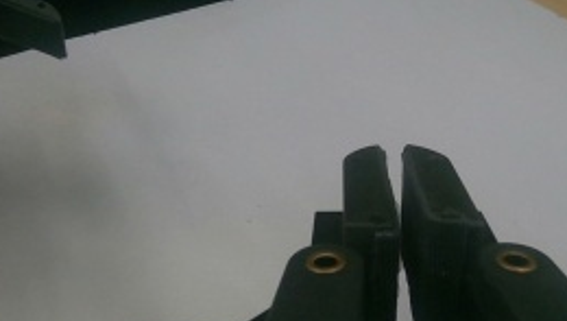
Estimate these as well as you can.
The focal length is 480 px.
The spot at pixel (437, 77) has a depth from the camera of 36.2 cm.
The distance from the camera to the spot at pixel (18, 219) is 30.0 cm.
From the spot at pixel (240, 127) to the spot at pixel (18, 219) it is 14.4 cm.
